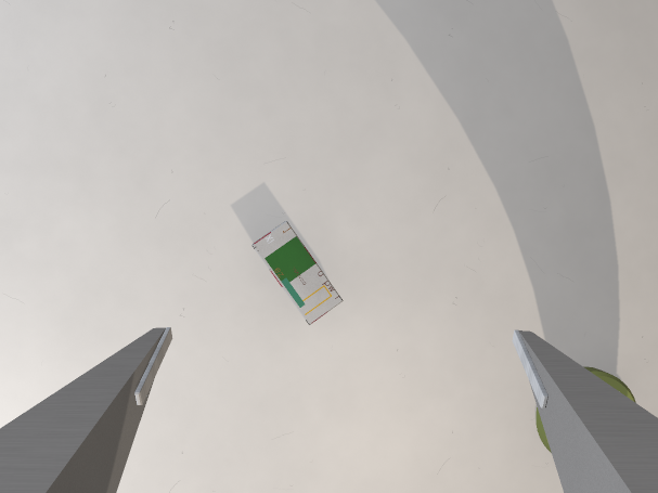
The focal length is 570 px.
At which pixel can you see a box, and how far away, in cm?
[297, 272], 43.2 cm

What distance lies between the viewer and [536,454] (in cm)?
51.5

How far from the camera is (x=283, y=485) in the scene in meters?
0.49

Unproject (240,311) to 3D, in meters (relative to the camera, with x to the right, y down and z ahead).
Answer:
(-0.074, 0.054, 0.483)

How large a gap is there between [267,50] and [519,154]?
0.773 ft

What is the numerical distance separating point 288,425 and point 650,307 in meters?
0.35

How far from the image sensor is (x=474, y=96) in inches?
19.61

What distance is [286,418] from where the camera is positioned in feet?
1.61

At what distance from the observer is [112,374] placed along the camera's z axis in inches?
5.62

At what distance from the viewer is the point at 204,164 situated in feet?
1.56

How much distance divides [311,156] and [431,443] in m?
0.27

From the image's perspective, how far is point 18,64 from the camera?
1.505ft

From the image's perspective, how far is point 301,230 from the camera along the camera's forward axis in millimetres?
486

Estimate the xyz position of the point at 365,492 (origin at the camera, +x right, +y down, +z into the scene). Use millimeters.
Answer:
(32, 215, 499)

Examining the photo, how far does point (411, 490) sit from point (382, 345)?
133 millimetres
